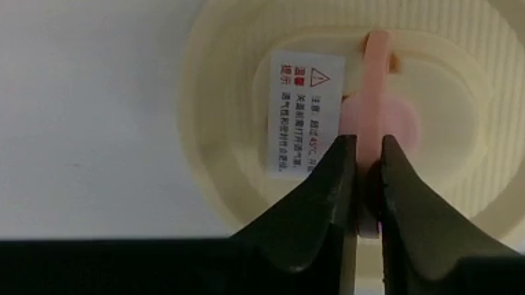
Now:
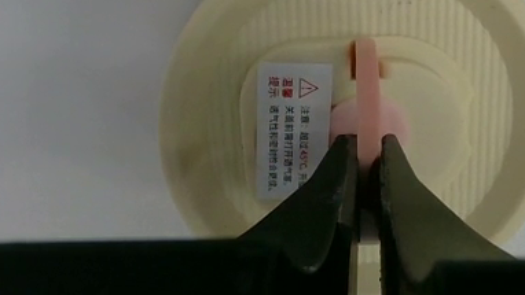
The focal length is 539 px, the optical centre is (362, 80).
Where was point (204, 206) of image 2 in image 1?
moved
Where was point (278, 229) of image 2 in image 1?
on the gripper
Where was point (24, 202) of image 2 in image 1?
out of view
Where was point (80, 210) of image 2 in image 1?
out of view
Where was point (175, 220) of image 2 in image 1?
out of view
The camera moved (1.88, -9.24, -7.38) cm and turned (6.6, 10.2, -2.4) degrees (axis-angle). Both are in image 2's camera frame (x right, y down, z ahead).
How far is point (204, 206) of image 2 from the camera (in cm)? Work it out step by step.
Same point in image 1: it moved, so can't triangulate
Depth ~ 15.2 cm
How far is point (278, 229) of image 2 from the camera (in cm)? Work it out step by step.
Same point in image 1: it moves with the camera, so can't triangulate
Depth ~ 8.4 cm
